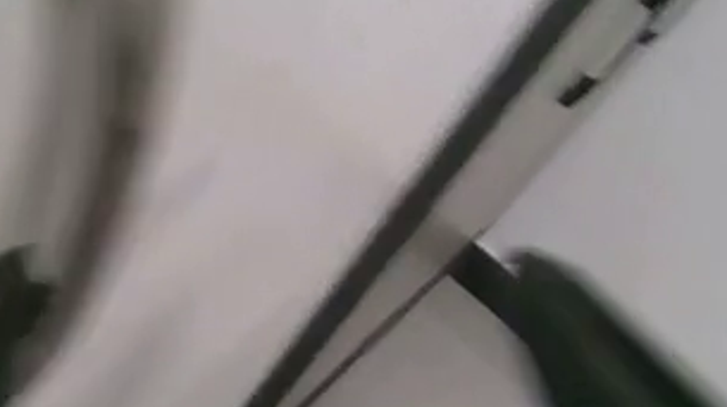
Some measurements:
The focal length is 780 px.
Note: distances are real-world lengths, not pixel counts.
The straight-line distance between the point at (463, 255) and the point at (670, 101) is 0.41 m.
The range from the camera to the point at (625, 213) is 1.34 m.
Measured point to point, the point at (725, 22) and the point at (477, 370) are 0.63 m apart.
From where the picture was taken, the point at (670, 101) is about 1.27 m away.
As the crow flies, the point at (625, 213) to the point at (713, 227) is 0.12 m.
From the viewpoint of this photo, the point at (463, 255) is 1.47 m away.
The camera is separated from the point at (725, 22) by 1.21 m.
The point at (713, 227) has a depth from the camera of 1.29 m.
